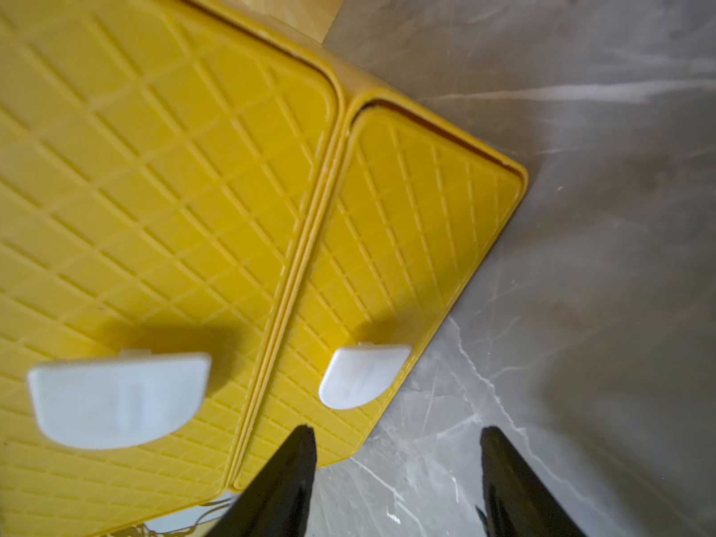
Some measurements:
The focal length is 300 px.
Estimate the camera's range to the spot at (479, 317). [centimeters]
12.5 cm.
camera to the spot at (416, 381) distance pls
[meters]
0.156 m.
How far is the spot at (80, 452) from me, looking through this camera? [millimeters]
115 mm.
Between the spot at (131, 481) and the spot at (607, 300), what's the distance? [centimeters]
19.1 cm.
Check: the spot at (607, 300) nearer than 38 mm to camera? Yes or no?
No.
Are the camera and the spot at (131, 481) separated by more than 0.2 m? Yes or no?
No.
